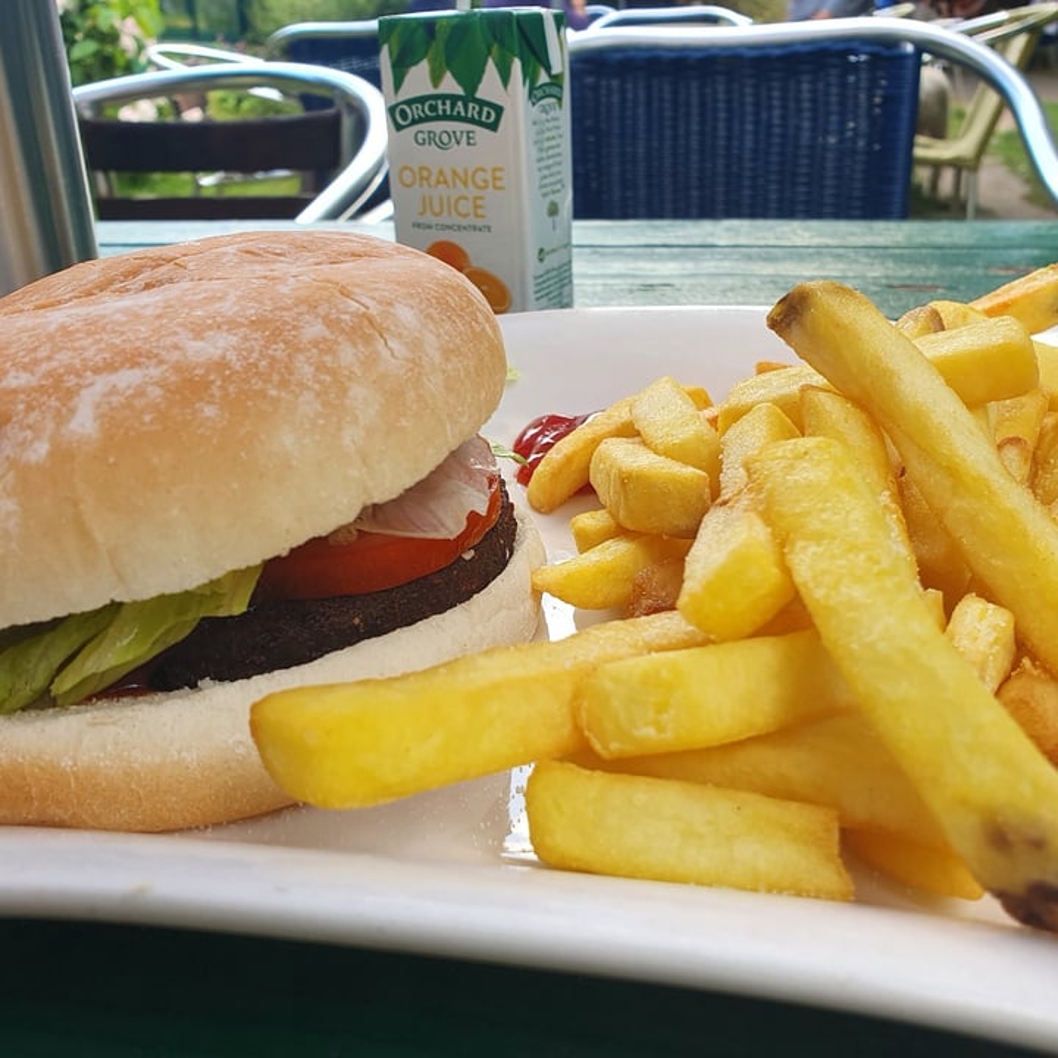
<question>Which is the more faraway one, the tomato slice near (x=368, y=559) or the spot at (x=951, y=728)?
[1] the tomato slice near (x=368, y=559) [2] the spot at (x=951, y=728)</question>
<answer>1</answer>
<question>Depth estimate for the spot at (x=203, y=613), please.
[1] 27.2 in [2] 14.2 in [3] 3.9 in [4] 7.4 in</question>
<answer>2</answer>
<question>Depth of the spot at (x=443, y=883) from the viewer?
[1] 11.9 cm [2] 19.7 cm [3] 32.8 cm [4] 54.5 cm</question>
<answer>3</answer>
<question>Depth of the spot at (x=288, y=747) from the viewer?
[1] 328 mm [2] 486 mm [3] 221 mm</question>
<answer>1</answer>
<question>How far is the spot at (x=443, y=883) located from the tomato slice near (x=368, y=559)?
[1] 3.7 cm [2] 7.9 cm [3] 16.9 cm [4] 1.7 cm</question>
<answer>2</answer>
